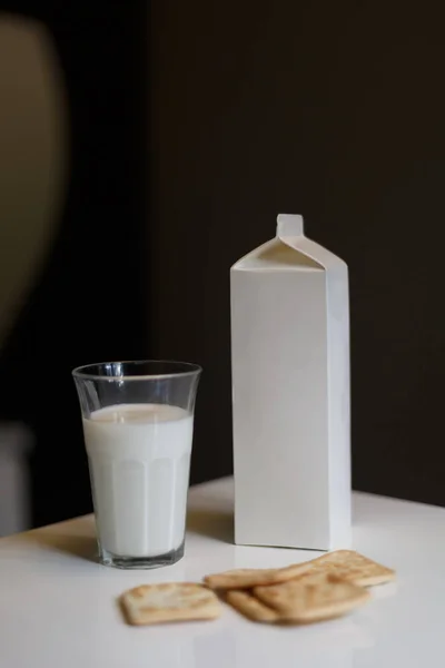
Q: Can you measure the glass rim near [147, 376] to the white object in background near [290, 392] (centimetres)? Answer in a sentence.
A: The distance is about 9.9 cm.
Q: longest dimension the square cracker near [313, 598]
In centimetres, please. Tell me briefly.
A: Roughly 6.5 cm at its longest.
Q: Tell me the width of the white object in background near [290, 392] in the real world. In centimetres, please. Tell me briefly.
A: 7.7 cm
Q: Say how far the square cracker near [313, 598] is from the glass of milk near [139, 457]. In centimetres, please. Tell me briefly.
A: About 15.3 cm, straight-line.
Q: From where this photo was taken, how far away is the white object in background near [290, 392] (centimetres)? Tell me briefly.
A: Somewhere near 93.4 cm.
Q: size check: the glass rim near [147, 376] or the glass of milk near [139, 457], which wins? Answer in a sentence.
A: I'd go with the glass of milk.
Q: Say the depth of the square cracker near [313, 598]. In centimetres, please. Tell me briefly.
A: Estimated at 81.7 cm.
